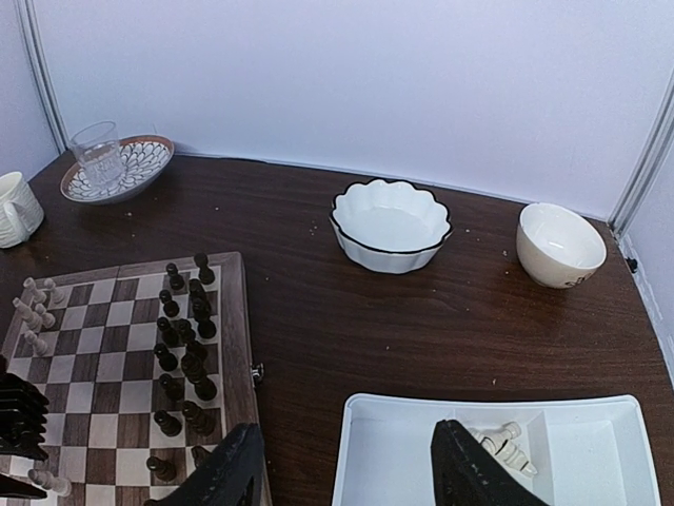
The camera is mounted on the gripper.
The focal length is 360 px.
(1) In this picture, how far from the camera is the spot at (651,307), in centimetres? Answer in a sentence.
Solution: The picture puts the spot at (651,307) at a depth of 41 centimetres.
(2) How much depth separates the spot at (349,331) from the spot at (421,266), in centimetres? Answer in a sentence.
Solution: Compared with the spot at (349,331), the spot at (421,266) is farther from the lens by 6 centimetres.
(3) Do you think the spot at (47,297) or the spot at (182,449) is closer to the camera? Answer in a sentence.
Solution: Looking at the spot at (47,297) and the spot at (182,449), what sits nearer the lens is the spot at (182,449).
(4) Looking at this photo, what's the depth of the spot at (112,361), in centimetres? Answer in a sentence.
Solution: The camera's distance to the spot at (112,361) comes out to 26 centimetres.
(5) Estimate the distance from the camera to the spot at (103,431). In centimetres, please. Answer in a sentence.
Solution: From the lens, the spot at (103,431) is about 22 centimetres away.
